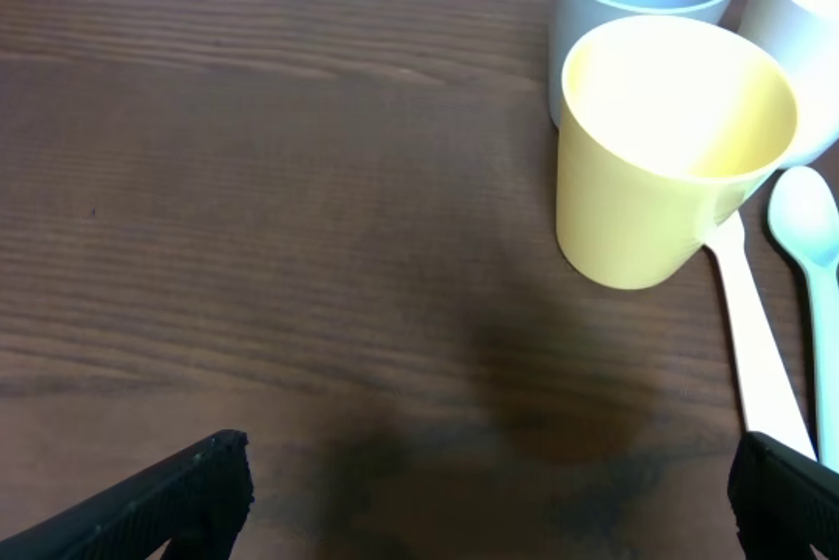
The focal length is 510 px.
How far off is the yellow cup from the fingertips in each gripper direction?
Right: 0.080 metres; up: 0.039 metres; forward: 0.141 metres.
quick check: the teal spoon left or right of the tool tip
Right.
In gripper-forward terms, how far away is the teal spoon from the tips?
0.145 metres.
